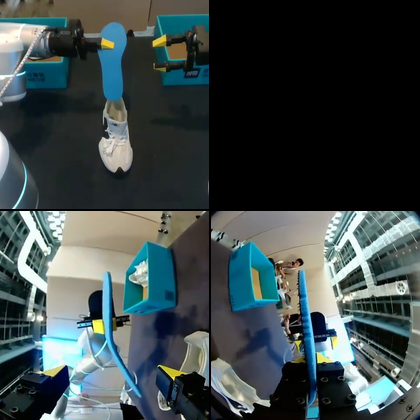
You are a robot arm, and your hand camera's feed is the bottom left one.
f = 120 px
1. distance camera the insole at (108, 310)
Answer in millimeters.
197 millimeters
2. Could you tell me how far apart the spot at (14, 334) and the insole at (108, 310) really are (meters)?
6.904 meters
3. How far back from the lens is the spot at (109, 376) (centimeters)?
218.1 centimeters
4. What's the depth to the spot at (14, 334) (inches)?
202.0 inches
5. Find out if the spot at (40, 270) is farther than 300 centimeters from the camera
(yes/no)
Yes
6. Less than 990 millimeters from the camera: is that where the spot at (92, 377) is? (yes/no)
No
